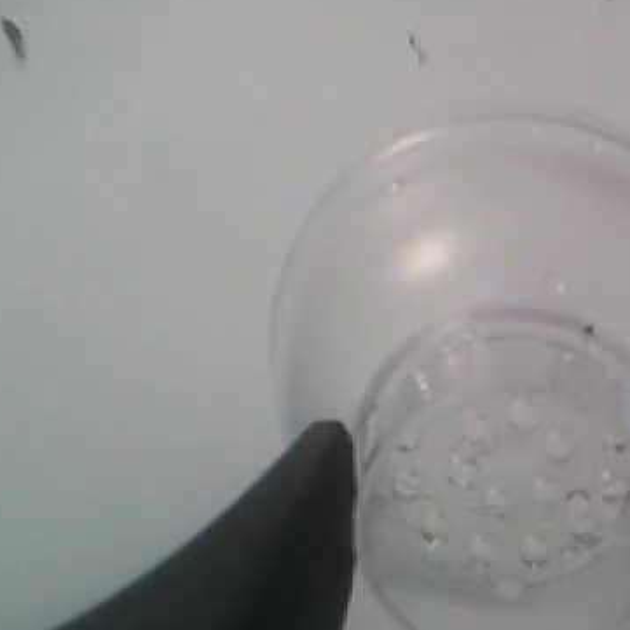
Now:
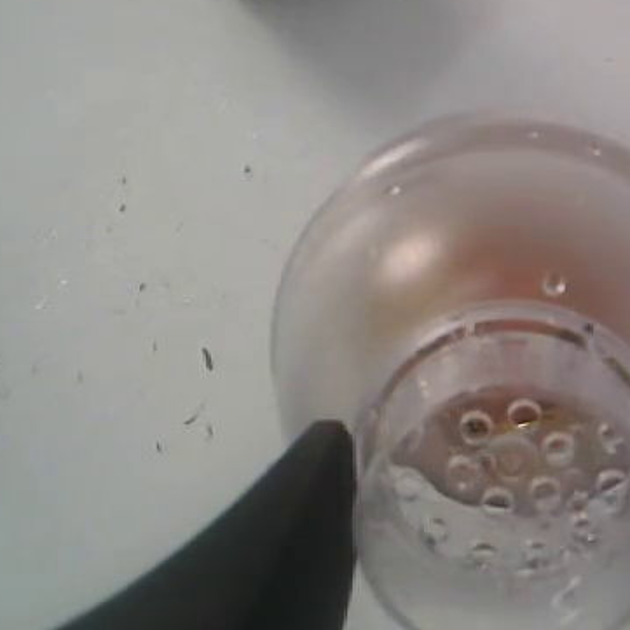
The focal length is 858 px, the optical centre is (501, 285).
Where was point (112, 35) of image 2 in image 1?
out of view
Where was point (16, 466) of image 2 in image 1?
out of view
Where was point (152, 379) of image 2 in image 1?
out of view
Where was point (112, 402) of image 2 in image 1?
out of view
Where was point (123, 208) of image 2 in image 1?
out of view
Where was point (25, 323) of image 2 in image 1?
out of view
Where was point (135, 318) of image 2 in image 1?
out of view
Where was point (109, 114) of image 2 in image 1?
out of view
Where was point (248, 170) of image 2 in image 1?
out of view
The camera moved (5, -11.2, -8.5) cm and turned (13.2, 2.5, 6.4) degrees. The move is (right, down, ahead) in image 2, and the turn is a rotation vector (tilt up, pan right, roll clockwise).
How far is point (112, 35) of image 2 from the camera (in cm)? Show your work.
Match in image 1: out of view, so can't triangulate
Depth by eye ~ 34.2 cm
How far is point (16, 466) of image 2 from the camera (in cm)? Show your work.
Match in image 1: out of view, so can't triangulate
Depth by eye ~ 32.1 cm
